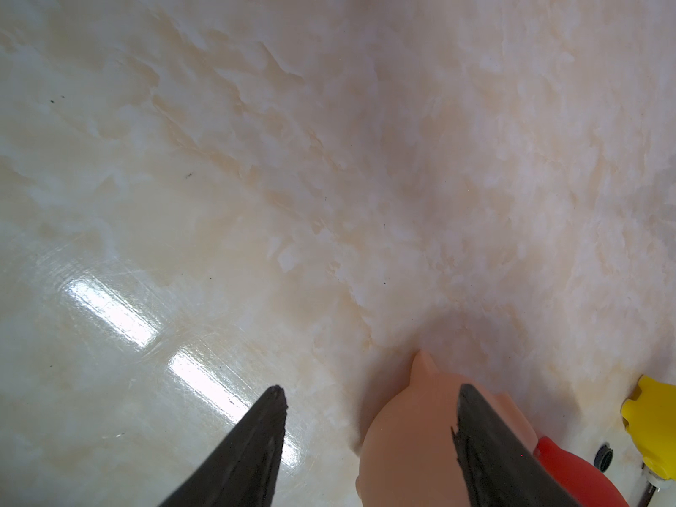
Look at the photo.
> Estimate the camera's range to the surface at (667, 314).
~39.2 centimetres
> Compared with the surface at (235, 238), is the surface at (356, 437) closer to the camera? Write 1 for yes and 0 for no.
0
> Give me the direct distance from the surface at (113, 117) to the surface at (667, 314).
~68.3 centimetres
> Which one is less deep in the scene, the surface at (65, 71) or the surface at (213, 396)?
the surface at (65, 71)
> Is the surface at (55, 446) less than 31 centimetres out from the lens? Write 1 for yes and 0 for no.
1
